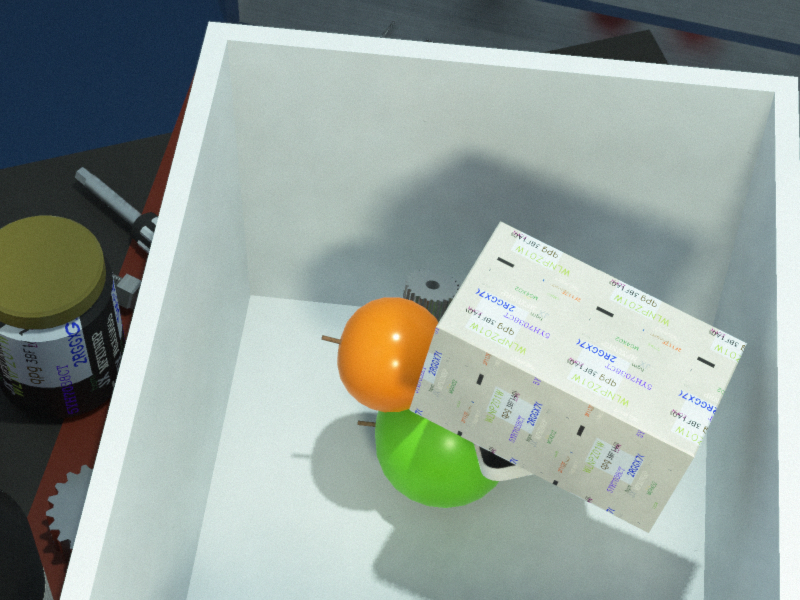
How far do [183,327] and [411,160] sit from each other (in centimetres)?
17.3

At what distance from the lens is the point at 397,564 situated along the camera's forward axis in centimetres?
96.8

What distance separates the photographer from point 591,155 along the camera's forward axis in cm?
93.9

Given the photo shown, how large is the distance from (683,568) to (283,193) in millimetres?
303

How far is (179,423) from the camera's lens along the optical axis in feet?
2.880

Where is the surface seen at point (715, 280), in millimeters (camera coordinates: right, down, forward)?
(180, -11, 1011)

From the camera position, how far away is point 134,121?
213.4 centimetres

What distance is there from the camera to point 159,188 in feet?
3.705

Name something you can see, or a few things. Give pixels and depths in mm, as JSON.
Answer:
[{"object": "box", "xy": [575, 376], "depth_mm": 797}]

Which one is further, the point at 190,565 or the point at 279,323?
the point at 279,323

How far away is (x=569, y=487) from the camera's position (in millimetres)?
846

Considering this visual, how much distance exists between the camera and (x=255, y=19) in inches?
87.22

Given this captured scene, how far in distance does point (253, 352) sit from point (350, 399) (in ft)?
0.218

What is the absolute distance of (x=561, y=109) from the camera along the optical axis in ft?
2.998

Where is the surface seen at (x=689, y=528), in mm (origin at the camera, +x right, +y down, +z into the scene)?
(161, 127, 984)

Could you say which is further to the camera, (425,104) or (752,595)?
(425,104)

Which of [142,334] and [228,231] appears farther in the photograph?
[228,231]

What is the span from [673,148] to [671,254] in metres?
0.089
